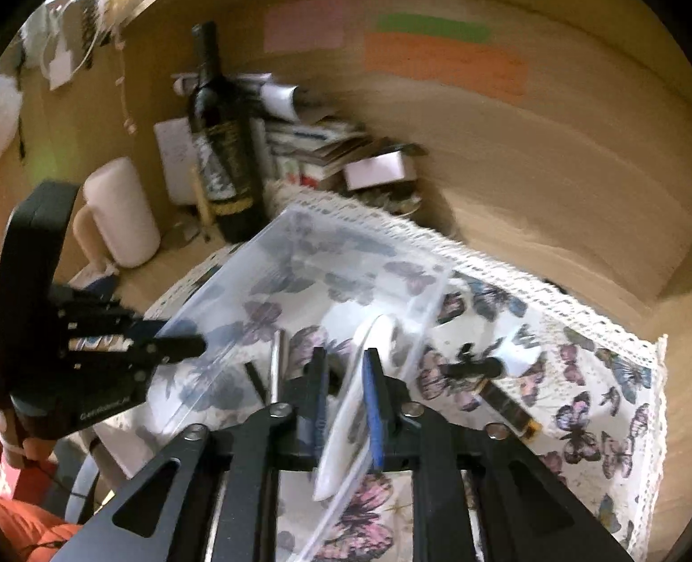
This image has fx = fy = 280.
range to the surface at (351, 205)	32.0 centimeters.
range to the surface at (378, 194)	32.8 centimeters.
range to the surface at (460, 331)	25.6 centimeters.
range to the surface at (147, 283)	30.6 centimeters.
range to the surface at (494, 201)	32.3 centimeters.
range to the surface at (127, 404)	9.9 centimeters.
